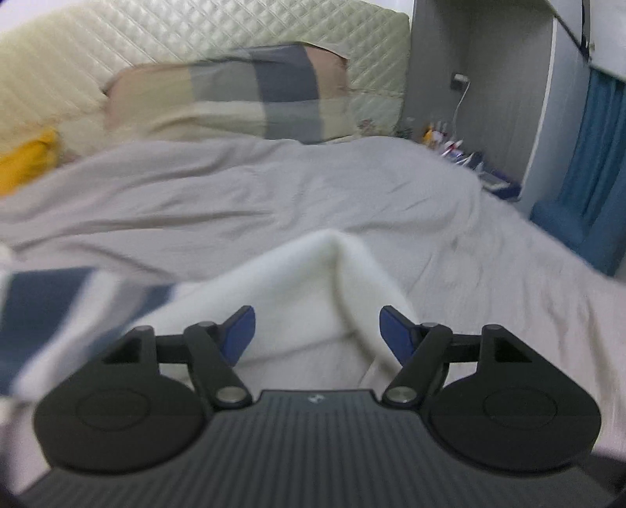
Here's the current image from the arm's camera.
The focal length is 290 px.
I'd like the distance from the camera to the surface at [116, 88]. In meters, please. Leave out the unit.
0.522

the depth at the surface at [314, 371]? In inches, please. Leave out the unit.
7.9

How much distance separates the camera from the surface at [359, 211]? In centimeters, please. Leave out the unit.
41.5

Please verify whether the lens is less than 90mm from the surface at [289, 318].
No

